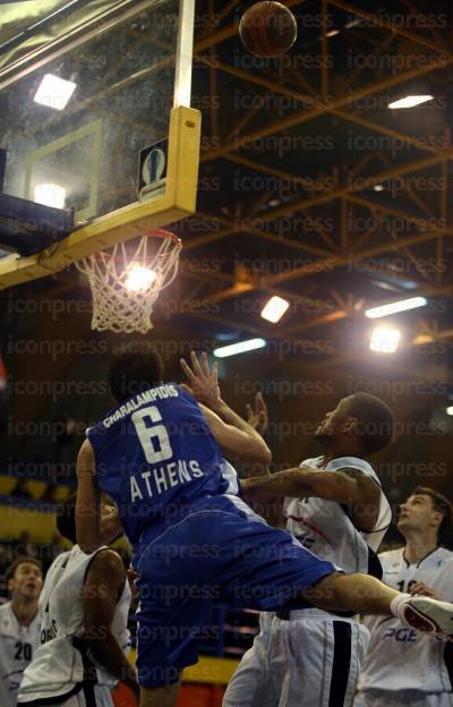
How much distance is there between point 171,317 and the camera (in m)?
21.0

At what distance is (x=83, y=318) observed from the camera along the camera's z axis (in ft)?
67.4

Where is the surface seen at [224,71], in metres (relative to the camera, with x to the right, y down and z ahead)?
(-0.02, -3.81, 13.64)

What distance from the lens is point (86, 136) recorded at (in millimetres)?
5898

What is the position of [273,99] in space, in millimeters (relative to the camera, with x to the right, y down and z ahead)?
(652, -3528, 13969)

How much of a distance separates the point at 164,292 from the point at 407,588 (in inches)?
545

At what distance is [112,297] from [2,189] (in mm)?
2291

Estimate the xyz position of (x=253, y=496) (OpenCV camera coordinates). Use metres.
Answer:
(0.13, 0.72, 5.04)

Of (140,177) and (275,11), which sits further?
(275,11)

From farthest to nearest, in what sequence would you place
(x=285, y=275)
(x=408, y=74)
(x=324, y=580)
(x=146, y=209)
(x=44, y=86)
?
(x=285, y=275) > (x=408, y=74) > (x=44, y=86) > (x=146, y=209) > (x=324, y=580)

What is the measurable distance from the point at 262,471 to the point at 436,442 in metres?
17.7

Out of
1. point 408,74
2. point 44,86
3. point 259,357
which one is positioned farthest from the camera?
point 259,357

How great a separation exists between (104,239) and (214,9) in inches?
300

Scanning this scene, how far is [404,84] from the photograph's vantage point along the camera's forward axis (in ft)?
44.4

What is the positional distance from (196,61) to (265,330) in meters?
9.32

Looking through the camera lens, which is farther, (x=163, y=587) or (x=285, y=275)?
(x=285, y=275)

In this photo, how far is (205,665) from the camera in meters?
10.1

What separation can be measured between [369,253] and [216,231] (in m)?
2.64

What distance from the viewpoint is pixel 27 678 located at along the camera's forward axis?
17.8ft

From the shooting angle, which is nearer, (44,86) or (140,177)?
(140,177)

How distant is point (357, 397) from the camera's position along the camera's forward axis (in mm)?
5465

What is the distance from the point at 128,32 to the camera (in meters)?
5.81

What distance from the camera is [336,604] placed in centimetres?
399
